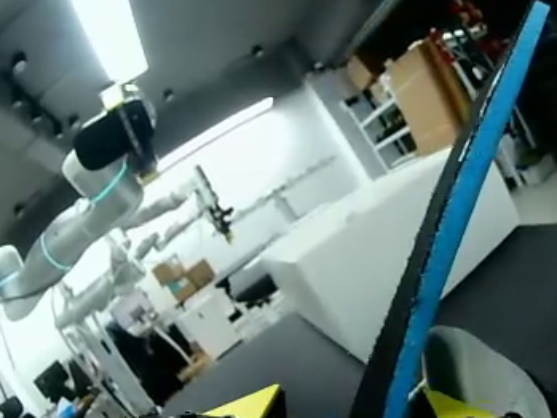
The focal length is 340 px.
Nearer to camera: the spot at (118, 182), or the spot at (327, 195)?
spot at (118, 182)
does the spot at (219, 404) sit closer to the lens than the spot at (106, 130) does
no
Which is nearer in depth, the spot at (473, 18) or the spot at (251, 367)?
spot at (251, 367)
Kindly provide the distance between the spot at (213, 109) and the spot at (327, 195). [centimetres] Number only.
224.1
